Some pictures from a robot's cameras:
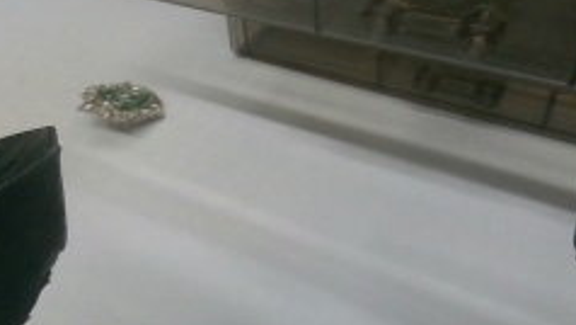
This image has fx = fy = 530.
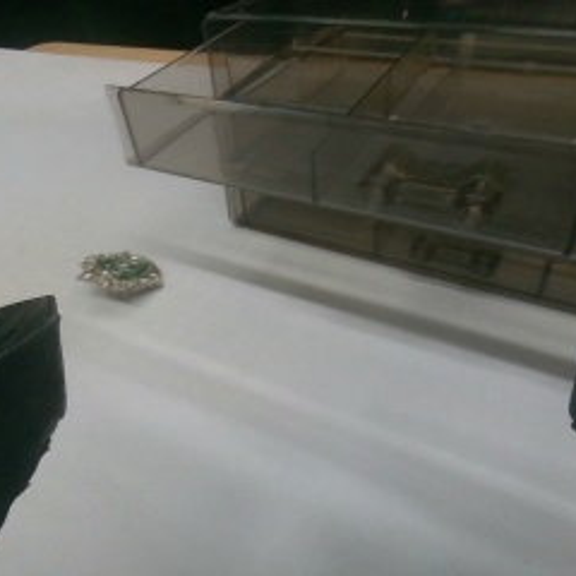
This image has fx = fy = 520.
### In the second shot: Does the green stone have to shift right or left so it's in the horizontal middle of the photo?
right

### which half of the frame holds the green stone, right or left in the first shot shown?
left

